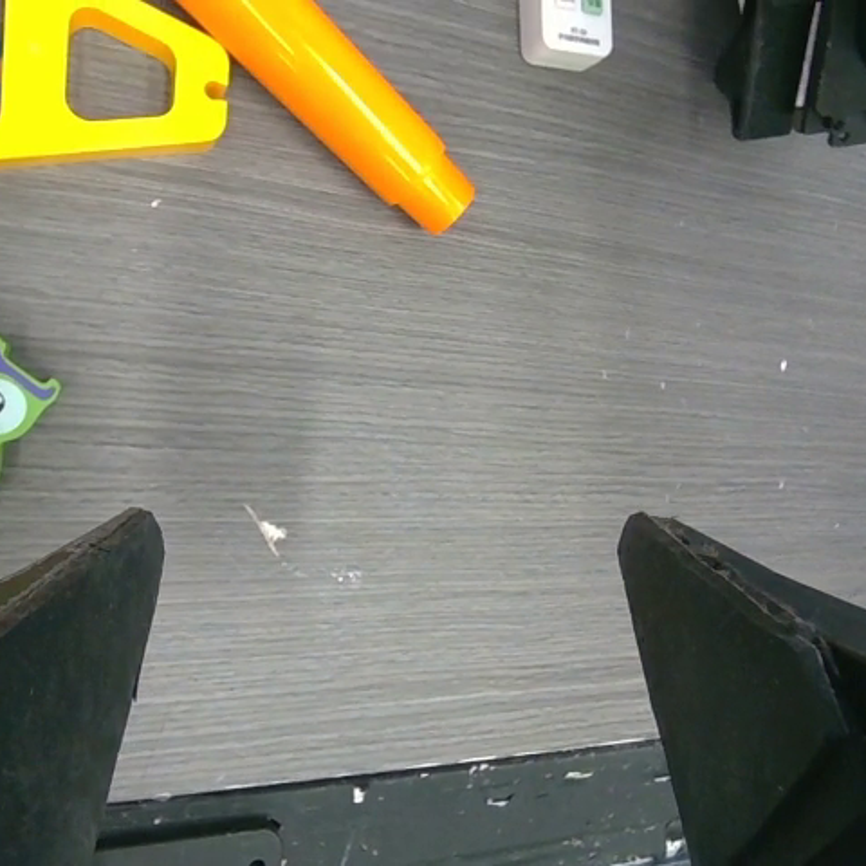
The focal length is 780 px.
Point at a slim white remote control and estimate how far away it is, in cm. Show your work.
Position in the image: (561, 46)
Opposite edges: (520, 35), (612, 35)
Size in the image = 612 - 520 = 92 px
Actual size ≈ 3.9 cm
Depth = focal length · actual size / size in the image = 780 · 3.9 / 92 = 33.1 cm
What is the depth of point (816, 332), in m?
0.41
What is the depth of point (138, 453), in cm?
27.8
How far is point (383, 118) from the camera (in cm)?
27.7
